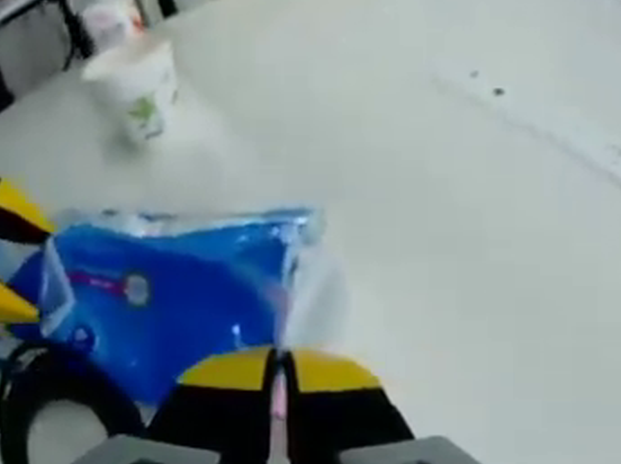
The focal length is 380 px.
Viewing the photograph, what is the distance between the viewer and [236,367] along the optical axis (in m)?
0.096

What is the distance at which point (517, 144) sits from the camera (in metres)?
0.243

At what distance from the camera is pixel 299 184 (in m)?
0.246

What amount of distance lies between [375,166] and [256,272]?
13.5 centimetres

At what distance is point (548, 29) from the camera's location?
35.7 cm

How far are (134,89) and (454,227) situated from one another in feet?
0.771

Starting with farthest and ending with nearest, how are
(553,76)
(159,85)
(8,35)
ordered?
(8,35) > (553,76) > (159,85)

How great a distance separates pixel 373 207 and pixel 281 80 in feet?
0.584

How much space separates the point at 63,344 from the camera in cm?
15.9

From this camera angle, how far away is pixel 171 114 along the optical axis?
0.914 feet

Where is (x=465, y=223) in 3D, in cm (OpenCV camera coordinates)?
(9.0, -0.3, 21.0)

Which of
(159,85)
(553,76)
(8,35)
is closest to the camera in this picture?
(159,85)

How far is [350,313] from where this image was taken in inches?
7.37

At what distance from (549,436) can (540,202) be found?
14.1 centimetres

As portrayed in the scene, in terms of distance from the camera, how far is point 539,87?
0.933 ft

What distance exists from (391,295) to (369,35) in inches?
12.18

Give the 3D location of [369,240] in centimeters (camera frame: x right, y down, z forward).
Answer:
(3.3, 0.5, 21.3)

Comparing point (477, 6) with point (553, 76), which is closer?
point (553, 76)

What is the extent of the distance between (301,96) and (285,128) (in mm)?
46

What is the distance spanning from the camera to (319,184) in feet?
0.801

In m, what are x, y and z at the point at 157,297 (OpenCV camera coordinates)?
(-0.065, 0.030, 0.153)

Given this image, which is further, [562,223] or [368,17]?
[368,17]

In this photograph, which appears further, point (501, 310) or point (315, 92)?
point (315, 92)
